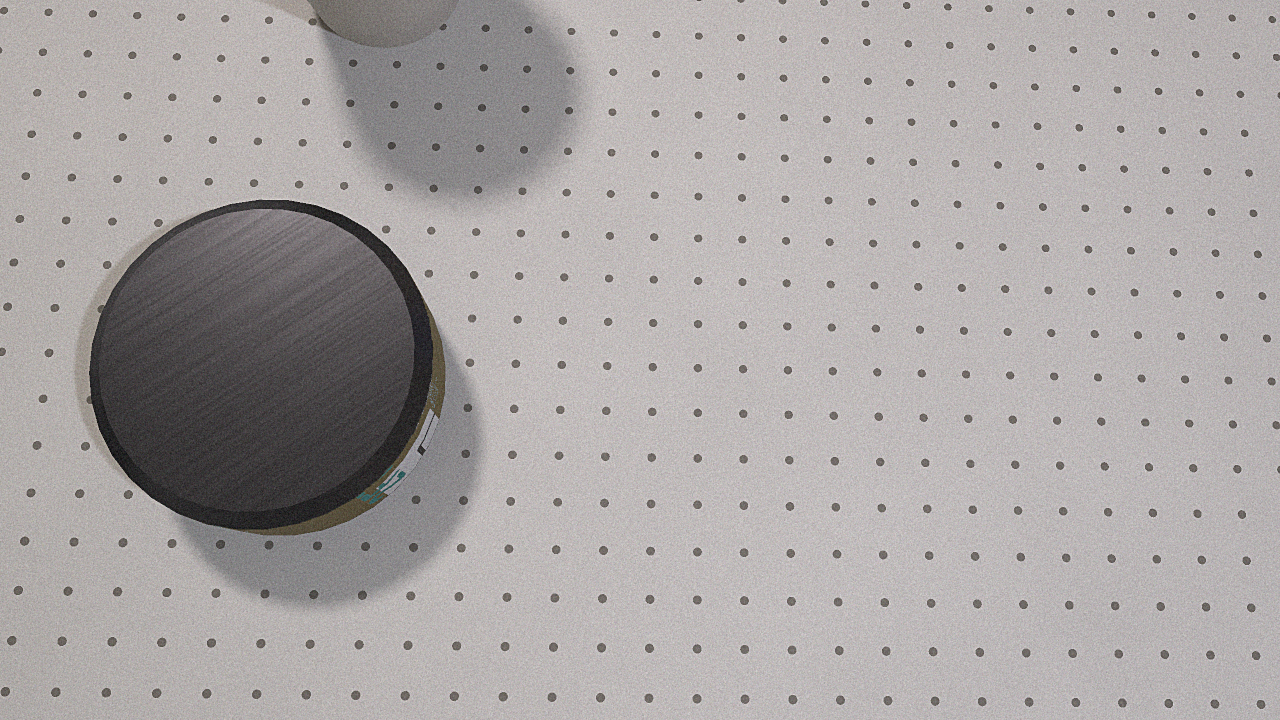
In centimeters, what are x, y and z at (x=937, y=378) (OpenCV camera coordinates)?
(8.5, 0.5, 32.0)

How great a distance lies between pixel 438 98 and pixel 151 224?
9.0 cm

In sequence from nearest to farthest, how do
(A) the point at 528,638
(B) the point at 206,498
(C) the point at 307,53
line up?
(B) the point at 206,498
(A) the point at 528,638
(C) the point at 307,53

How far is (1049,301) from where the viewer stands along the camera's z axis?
326mm

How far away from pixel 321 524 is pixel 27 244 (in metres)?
0.122

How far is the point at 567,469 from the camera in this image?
12.16 inches

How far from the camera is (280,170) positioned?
323 mm

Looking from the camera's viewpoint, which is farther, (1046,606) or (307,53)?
(307,53)

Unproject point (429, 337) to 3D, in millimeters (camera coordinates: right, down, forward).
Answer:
(-53, -6, 283)

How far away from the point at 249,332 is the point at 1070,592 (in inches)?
9.06

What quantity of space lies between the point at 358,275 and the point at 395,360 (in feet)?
0.079

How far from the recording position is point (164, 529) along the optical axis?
0.300 m

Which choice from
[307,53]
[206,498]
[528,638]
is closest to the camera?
[206,498]

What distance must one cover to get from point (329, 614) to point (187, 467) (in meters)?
0.057

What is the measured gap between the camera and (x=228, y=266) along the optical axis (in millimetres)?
281

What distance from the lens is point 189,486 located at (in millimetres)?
269

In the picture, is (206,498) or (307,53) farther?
(307,53)

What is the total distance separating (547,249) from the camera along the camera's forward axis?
0.322 meters

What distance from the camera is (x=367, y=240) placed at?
285 mm

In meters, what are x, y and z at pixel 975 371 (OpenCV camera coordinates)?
(0.097, 0.003, 0.321)

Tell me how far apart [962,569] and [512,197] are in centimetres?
16.6

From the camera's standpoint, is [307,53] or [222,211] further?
[307,53]

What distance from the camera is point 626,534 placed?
12.05 inches
